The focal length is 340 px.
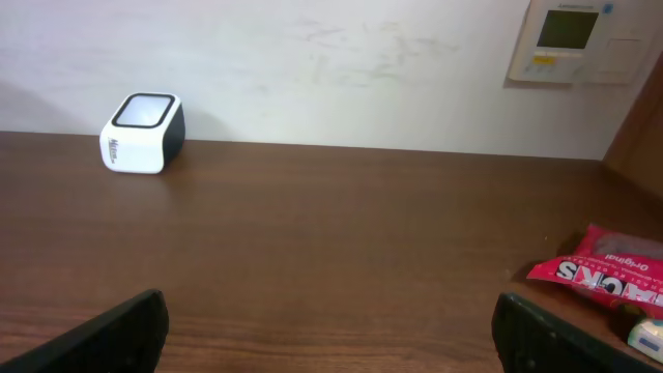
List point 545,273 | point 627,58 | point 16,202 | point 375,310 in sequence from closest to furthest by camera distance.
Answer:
1. point 375,310
2. point 545,273
3. point 16,202
4. point 627,58

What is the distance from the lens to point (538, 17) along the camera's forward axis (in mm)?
531

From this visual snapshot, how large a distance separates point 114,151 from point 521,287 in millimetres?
550

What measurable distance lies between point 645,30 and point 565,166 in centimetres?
24.3

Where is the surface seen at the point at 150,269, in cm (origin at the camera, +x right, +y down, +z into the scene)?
(-17.9, 8.5, 33.6)

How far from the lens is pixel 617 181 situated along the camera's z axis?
0.585 m

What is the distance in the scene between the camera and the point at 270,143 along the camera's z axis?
2.068 ft

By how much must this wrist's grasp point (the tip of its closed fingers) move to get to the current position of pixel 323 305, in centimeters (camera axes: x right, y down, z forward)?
(-0.4, 7.6, 21.6)

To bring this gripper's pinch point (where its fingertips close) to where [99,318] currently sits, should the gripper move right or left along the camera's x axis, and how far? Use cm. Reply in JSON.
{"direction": "left", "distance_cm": 5.0}

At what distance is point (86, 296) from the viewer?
0.302m

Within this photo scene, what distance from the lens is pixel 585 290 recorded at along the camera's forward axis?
327mm

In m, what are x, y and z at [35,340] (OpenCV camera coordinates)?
(-0.230, 0.122, 0.262)

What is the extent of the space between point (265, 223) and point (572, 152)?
0.624 meters

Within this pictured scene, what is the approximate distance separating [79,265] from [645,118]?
0.874m

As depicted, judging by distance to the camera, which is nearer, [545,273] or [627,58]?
[545,273]

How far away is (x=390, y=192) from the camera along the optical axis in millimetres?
503

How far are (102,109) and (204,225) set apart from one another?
0.371 m

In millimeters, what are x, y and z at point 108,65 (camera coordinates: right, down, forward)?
(-372, -202, 562)

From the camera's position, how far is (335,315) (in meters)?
0.301

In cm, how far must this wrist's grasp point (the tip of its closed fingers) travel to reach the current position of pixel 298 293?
23.7

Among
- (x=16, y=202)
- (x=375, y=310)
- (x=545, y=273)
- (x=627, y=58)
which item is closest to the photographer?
(x=375, y=310)

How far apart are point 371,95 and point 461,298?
38.8cm

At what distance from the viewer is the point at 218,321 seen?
287mm

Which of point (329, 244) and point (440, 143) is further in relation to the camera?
point (440, 143)

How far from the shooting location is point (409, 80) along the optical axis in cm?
58.8

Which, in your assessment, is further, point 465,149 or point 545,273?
point 465,149

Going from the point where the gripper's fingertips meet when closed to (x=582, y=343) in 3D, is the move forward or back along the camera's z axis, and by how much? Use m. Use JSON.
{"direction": "back", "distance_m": 0.030}
